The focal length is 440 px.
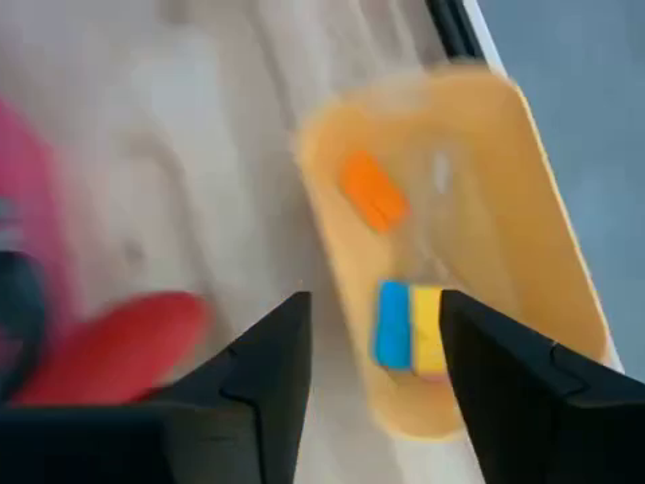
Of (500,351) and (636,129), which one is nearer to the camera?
(500,351)

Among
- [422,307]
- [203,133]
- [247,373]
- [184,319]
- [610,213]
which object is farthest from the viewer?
[610,213]

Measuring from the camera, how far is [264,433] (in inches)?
2.43

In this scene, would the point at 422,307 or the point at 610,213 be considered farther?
the point at 610,213

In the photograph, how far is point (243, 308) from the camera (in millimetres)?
320

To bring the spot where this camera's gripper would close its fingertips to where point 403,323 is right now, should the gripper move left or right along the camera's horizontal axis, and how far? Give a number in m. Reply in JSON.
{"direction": "right", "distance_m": 0.041}

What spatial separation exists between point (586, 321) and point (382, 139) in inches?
6.51

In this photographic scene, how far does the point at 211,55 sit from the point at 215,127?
0.193 ft

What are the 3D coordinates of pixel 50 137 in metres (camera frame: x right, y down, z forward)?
(-0.204, -0.078, 0.337)

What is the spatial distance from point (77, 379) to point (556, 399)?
0.762 ft

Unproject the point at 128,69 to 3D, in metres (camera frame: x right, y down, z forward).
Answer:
(-0.150, -0.134, 0.345)

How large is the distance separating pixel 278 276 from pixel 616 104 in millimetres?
1338

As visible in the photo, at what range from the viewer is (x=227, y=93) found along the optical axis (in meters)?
0.34

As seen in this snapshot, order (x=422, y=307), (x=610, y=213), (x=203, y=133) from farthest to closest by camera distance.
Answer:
1. (x=610, y=213)
2. (x=203, y=133)
3. (x=422, y=307)

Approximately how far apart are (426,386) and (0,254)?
0.896ft

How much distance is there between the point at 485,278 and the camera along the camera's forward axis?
0.32 m

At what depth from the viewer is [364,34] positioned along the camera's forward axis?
13.67 inches

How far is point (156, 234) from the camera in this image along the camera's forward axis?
328 millimetres

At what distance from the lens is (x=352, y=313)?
12.36 inches

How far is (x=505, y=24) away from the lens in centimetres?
117.3

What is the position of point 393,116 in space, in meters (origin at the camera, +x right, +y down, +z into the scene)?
(0.042, -0.074, 0.258)

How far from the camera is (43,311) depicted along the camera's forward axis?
0.26 m

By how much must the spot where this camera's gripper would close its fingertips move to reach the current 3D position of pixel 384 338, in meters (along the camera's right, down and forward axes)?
(0.027, 0.048, 0.194)

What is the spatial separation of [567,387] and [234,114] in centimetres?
32.0

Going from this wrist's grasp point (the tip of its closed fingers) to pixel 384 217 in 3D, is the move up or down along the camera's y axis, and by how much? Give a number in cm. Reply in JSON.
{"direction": "up", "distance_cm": 3.7}

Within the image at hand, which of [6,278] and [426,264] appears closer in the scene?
[6,278]

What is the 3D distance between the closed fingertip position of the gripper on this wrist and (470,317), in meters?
0.03
